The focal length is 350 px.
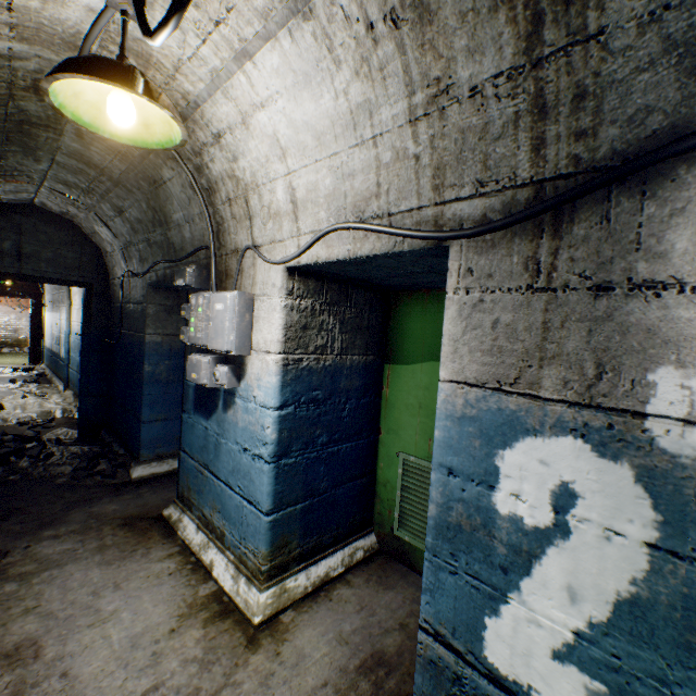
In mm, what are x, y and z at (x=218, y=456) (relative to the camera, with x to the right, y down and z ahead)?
(-966, 805, 2588)

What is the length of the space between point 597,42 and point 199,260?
2.69 m

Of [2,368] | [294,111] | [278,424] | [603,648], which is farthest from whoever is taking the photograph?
[2,368]

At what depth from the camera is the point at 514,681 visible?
3.67 ft

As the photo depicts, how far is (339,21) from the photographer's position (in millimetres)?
1269

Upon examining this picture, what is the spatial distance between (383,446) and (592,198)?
224 cm

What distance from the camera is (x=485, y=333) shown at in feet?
3.97

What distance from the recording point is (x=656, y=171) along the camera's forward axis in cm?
90

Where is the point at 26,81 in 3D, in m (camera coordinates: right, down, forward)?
(-1.81, -1.50, 1.96)

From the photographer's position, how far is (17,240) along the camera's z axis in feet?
13.9

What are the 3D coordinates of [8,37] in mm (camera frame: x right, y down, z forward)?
(-1574, -1438, 1611)

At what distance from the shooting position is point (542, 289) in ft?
3.57

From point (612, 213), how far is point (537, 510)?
899 mm

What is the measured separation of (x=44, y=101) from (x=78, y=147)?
2.02 ft

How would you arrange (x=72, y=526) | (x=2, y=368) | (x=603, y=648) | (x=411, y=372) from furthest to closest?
(x=2, y=368) > (x=72, y=526) > (x=411, y=372) > (x=603, y=648)

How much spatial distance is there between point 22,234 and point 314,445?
184 inches

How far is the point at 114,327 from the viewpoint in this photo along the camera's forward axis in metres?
4.81

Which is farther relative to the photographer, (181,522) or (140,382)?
(140,382)

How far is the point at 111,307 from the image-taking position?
4961 millimetres

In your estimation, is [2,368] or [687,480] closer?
[687,480]

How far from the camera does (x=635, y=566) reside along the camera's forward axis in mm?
918

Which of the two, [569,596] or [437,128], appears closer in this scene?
[569,596]

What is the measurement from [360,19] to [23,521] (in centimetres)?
415
